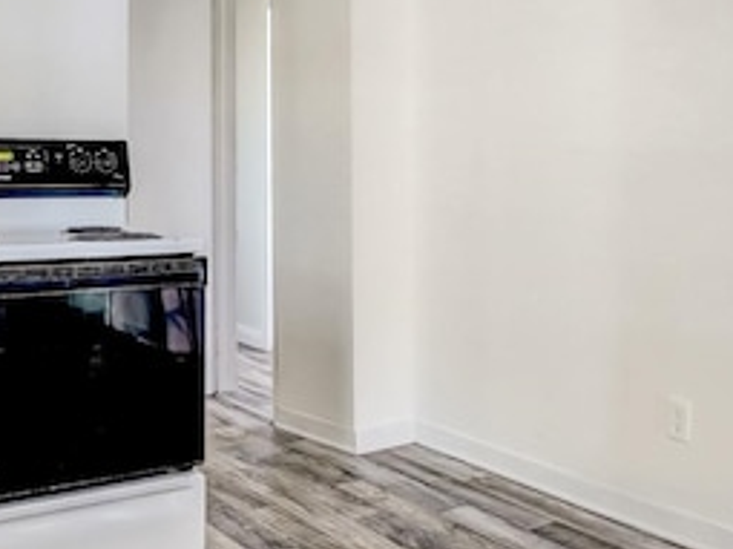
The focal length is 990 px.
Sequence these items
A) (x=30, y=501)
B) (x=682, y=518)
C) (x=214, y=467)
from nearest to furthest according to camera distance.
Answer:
(x=30, y=501) < (x=682, y=518) < (x=214, y=467)

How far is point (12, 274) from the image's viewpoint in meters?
2.35

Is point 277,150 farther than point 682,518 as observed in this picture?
Yes

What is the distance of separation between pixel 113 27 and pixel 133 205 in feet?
4.34

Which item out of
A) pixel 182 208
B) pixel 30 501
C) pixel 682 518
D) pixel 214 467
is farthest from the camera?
pixel 182 208

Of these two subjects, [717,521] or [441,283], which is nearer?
[717,521]

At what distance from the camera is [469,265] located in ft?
11.8

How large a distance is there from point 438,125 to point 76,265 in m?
1.69

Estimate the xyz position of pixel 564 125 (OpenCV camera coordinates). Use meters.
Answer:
(0.65, -0.49, 3.15)

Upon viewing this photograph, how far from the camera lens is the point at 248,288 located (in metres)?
5.95

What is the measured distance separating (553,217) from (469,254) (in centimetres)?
46

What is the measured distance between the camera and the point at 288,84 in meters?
4.01

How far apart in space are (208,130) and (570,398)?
2193 mm

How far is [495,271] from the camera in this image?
3489mm

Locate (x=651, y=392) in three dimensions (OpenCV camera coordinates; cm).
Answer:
(85, 34, 296)

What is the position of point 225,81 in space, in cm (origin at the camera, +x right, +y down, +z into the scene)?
(-68, -94, 476)

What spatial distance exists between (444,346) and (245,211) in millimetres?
2394

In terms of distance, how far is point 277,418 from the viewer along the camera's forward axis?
4.24 metres

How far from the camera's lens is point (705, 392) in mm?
2785

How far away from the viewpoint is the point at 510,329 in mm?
3452

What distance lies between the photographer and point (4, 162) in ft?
9.36

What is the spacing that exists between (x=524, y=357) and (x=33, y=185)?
65.7 inches
